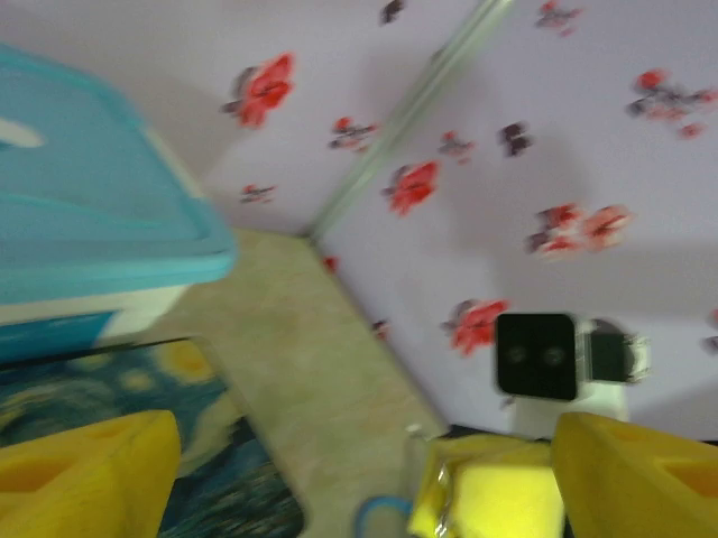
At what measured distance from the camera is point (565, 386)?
20.0 cm

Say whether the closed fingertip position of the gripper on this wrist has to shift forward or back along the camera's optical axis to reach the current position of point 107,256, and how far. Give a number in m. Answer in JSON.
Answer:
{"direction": "forward", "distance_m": 0.151}

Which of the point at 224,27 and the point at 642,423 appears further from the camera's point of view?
the point at 642,423

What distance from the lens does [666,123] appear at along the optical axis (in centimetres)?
61.1

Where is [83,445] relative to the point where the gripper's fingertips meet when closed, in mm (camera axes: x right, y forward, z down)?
(-47, -22, 0)

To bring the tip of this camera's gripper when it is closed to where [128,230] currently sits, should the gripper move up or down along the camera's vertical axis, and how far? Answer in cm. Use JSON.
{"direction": "up", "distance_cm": 5.4}

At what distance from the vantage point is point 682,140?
0.601 metres

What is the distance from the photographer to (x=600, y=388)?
0.647ft

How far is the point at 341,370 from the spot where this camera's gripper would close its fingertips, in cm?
55.3

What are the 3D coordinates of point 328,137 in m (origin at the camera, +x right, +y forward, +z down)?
(-0.053, 0.759, -0.227)

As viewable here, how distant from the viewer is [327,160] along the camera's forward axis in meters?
0.801

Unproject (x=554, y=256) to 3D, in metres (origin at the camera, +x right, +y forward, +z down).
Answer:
(0.304, 0.683, -0.020)

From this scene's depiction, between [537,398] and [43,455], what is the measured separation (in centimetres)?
19.4

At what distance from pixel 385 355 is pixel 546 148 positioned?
1.397 feet

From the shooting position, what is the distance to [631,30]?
63.8cm

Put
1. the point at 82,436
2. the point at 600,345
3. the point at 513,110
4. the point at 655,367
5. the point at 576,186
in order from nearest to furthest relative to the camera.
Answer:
the point at 82,436
the point at 600,345
the point at 655,367
the point at 576,186
the point at 513,110

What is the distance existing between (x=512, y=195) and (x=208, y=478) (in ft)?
2.012

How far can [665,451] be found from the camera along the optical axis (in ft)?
0.234

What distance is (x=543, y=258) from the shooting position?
2.265 feet

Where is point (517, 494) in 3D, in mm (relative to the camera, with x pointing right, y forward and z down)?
(48, 132, 69)

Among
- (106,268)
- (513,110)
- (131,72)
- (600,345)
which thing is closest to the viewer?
(600,345)

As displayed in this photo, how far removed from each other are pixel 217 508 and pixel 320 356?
1.141 feet

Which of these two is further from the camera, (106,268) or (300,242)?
(300,242)

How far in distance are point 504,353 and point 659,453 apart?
0.498ft

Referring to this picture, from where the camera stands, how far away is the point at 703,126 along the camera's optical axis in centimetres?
58.8

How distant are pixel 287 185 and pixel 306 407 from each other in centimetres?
40.9

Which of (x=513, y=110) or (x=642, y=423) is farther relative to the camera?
(x=513, y=110)
